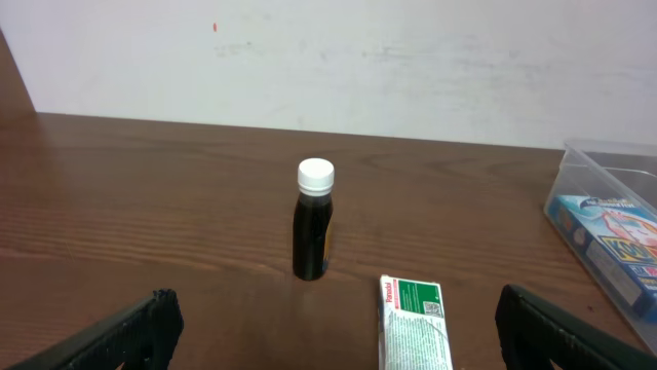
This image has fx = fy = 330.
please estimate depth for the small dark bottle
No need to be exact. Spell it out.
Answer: Two hundred eighty-eight millimetres
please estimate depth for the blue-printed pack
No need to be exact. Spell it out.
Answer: Three hundred thirty-seven millimetres
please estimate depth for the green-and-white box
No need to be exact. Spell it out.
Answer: Two hundred thirty-three millimetres
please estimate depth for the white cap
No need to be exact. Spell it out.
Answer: Two hundred seventy-one millimetres
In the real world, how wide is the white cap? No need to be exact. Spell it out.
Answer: Twenty-eight millimetres
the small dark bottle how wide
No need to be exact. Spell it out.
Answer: Thirty-one millimetres
